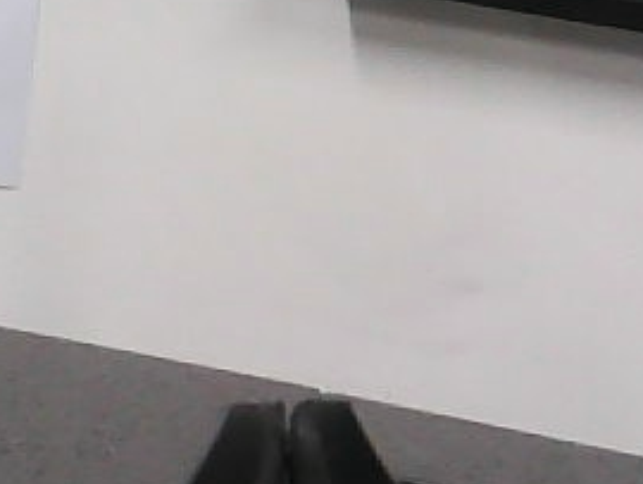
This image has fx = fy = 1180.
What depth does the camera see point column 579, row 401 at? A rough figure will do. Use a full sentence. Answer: The range from the camera to point column 579, row 401 is 0.85 m.
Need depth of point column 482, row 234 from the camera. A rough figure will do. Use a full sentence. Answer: From the lens, point column 482, row 234 is about 0.81 m away.
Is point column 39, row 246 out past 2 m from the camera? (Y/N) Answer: N
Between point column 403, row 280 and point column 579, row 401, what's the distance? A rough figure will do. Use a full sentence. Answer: The segment joining point column 403, row 280 and point column 579, row 401 has a length of 0.15 m.
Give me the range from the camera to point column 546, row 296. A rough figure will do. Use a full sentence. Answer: The camera sees point column 546, row 296 at a depth of 0.82 m.
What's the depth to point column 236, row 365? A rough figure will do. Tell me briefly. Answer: Point column 236, row 365 sits 0.87 m from the camera.
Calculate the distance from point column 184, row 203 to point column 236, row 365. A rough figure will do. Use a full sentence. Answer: Measured in 3D, the distance from point column 184, row 203 to point column 236, row 365 is 0.13 m.
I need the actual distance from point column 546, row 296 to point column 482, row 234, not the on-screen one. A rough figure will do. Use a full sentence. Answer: The direct distance between point column 546, row 296 and point column 482, row 234 works out to 0.06 m.
